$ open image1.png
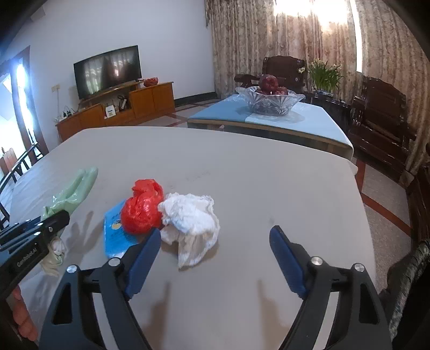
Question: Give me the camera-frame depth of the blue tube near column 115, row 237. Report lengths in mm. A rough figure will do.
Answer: around 167 mm

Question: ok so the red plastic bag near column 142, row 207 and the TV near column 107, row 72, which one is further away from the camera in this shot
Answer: the TV

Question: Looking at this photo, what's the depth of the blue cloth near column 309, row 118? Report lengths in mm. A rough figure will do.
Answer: around 539 mm

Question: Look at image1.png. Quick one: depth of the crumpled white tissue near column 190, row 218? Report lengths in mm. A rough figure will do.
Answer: around 151 mm

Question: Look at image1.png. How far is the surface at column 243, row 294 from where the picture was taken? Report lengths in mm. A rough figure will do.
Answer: around 126 mm

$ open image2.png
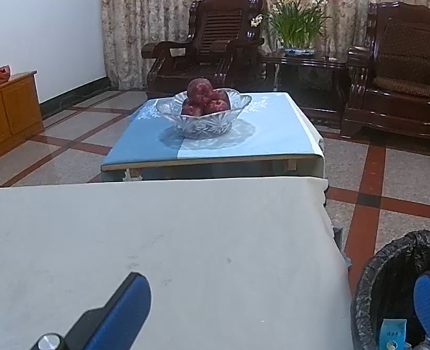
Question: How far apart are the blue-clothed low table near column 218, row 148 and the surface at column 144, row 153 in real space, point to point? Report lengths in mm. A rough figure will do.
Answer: around 201 mm

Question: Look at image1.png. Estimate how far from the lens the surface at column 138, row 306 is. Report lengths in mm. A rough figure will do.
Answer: around 113 mm

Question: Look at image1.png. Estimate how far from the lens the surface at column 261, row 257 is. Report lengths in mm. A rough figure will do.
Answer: around 154 mm

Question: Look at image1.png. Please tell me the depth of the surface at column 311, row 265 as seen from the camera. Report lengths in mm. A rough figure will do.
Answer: around 64 mm

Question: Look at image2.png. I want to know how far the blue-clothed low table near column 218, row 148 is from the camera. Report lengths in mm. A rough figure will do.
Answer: around 824 mm

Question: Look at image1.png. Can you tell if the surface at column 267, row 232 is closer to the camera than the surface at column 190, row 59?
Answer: yep

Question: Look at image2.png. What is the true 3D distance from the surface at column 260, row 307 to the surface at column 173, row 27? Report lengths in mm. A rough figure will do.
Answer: around 3395 mm

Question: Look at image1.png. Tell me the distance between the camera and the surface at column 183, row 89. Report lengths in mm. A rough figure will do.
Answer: around 3044 mm

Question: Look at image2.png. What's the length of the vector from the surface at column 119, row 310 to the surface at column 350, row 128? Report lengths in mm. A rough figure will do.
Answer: around 2174 mm

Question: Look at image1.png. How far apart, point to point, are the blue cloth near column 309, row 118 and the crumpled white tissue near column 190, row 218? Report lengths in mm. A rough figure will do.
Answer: around 622 mm

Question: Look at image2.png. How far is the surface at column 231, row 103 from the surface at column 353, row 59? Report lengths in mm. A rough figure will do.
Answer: around 1328 mm

